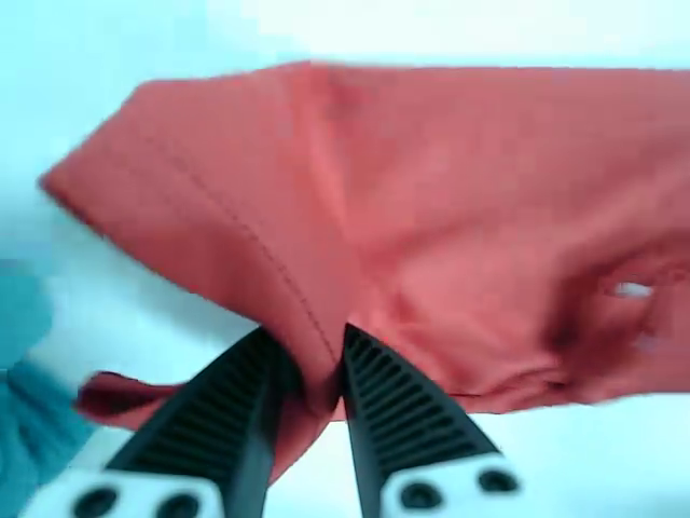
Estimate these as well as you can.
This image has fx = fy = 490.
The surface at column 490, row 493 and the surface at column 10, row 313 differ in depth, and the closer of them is the surface at column 490, row 493.
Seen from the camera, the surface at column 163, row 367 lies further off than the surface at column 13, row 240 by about 2.8 cm.
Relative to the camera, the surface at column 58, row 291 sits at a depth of 19.4 cm.
